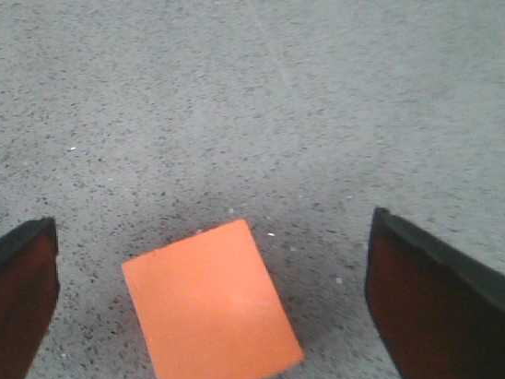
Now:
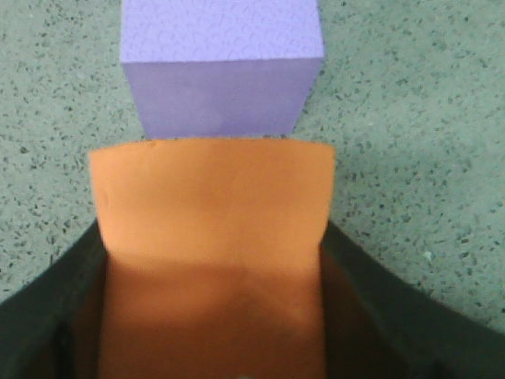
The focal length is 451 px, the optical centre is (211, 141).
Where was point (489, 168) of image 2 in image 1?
[110, 275]
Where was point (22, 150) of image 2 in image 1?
out of view
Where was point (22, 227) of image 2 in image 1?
out of view
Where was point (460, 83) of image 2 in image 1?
[93, 212]
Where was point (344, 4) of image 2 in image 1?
[7, 166]
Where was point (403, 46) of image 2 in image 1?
[51, 192]
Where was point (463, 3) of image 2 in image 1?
[99, 148]
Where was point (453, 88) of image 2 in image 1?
[88, 217]
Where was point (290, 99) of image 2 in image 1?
out of view
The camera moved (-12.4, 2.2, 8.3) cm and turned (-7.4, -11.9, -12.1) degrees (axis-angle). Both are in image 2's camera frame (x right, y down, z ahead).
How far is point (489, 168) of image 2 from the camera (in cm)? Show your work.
Match in image 1: (110, 275)
Lens distortion: small
Without the rotation = (110, 275) rotated by (7.4, 11.9, 12.1) degrees = (188, 198)
Disparity in x = 188 − 489 = -301 px
Pixels from centre = 188 − 211 = -23 px
Depth = (focal length × move right − pixels from centre × move ahead) / disparity = (451 × (-12.4) − (-23) × 8.3) / (-301) = (-5592.4 − (-190.9)) / (-301) = -5401.5 / (-301) = 17.9 cm
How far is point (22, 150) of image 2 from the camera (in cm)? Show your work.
Match in image 1: out of view, so can't triangulate
Estimated depth ≈ 18.5 cm
